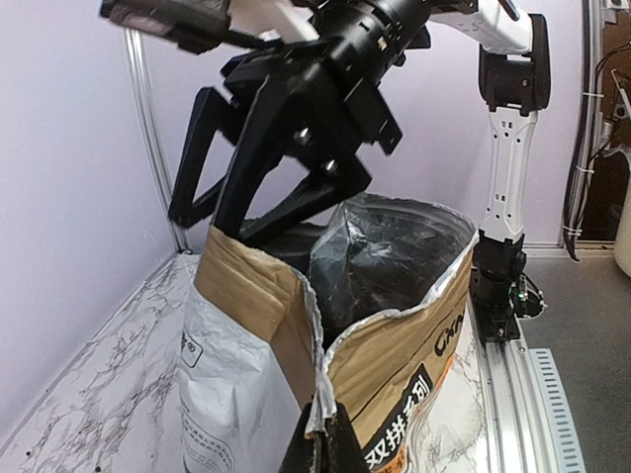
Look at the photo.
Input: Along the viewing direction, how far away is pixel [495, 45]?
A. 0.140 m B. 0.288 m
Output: B
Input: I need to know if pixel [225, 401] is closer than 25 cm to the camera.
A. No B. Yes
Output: B
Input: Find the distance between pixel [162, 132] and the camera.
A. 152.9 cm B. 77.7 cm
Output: B
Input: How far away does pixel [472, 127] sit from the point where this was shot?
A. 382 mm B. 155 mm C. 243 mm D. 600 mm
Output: D
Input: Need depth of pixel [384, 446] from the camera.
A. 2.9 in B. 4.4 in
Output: B
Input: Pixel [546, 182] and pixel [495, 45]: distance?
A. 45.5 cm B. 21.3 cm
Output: A
